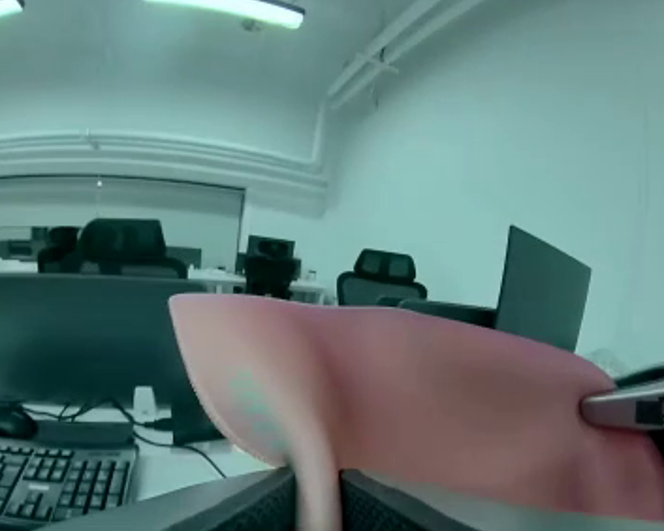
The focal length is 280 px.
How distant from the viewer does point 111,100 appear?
252.5cm

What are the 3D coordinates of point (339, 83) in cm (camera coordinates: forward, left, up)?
(272.9, -8.9, 182.5)

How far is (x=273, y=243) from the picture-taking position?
2.593 m

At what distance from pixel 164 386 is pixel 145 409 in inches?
2.22

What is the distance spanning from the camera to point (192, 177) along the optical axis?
3.150 m

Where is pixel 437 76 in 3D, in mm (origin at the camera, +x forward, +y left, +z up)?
(2160, -853, 1574)

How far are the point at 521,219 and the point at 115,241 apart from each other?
76.19 inches

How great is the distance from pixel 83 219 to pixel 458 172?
3.789 meters

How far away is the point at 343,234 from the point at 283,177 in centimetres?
106.0

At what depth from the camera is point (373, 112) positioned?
2.986 meters

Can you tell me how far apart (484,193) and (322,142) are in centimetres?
194.2

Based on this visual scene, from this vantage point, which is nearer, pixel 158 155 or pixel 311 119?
pixel 158 155

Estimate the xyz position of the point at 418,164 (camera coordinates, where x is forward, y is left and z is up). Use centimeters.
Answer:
(227.1, -68.9, 82.2)

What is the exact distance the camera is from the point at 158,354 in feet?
1.398

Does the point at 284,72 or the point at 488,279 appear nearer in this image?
the point at 488,279

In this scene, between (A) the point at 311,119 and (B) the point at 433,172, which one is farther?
(A) the point at 311,119

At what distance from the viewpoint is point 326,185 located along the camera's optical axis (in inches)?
144.94

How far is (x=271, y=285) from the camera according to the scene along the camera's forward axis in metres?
2.673

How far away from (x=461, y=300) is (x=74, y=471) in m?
1.915

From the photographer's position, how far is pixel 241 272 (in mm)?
3210

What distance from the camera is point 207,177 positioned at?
3.208 meters
